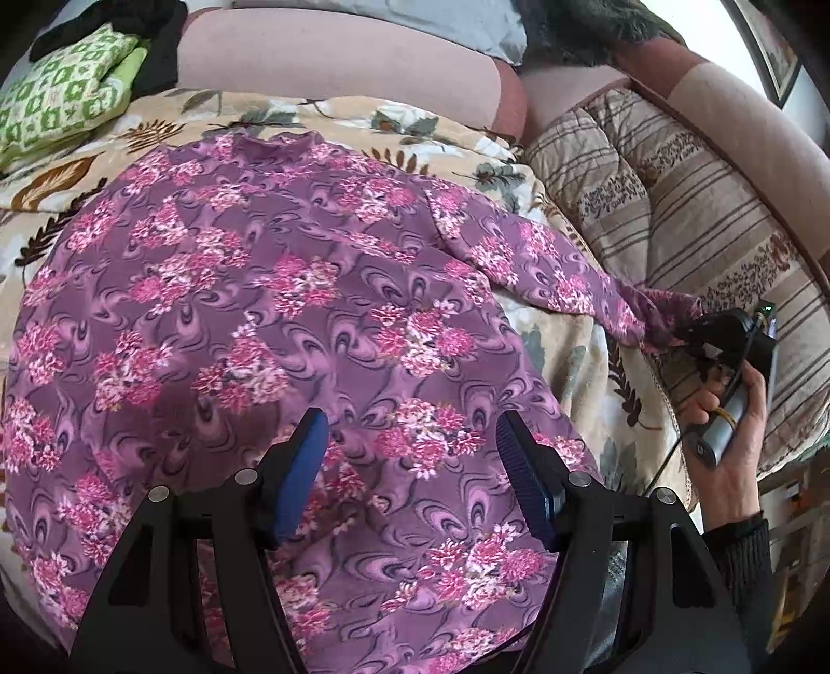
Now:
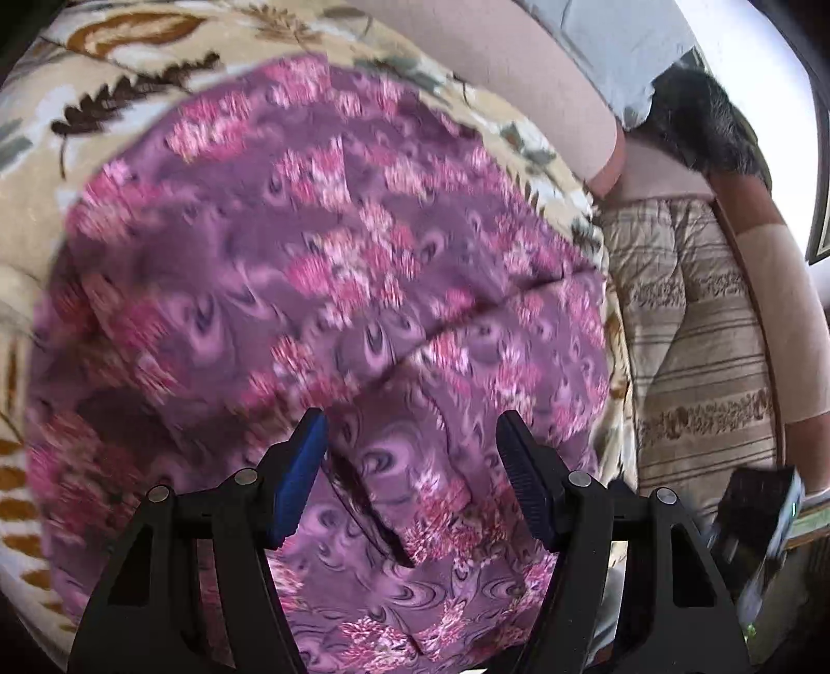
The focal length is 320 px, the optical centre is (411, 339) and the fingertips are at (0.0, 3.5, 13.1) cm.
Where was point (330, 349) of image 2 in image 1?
[152, 330]
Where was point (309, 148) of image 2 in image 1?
[152, 212]
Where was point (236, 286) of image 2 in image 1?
[98, 309]
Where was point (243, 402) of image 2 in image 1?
[94, 372]
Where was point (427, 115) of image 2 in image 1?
[249, 144]
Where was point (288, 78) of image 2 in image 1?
[138, 173]
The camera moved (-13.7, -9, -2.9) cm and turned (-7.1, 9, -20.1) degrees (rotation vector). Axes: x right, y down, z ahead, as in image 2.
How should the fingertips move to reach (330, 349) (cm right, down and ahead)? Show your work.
In image 1: (152, 330)
Lens distortion: too large to triangulate
Depth by eye ~ 15.4 cm
Right of the camera = (x - centre x) * depth / focal length = (330 - 411) * 15.4 / 320 = -3.9 cm
Down from the camera = (y - centre y) * depth / focal length = (349 - 339) * 15.4 / 320 = 0.5 cm
From the fingertips = (right, down, depth) - fingertips = (-3.9, 0.5, 15.4) - (0.0, 3.5, 13.1) = (-3.9, -3.0, 2.3) cm
Between the fingers? no
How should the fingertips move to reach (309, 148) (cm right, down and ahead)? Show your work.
In image 1: (152, 212)
Lens distortion: too large to triangulate
Depth by eye ~ 17.3 cm
Right of the camera ~ -6.6 cm
Down from the camera ~ -12.4 cm
From the fingertips = (right, down, depth) - fingertips = (-6.6, -12.4, 17.3) - (0.0, 3.5, 13.1) = (-6.6, -15.9, 4.2) cm
Between the fingers? no
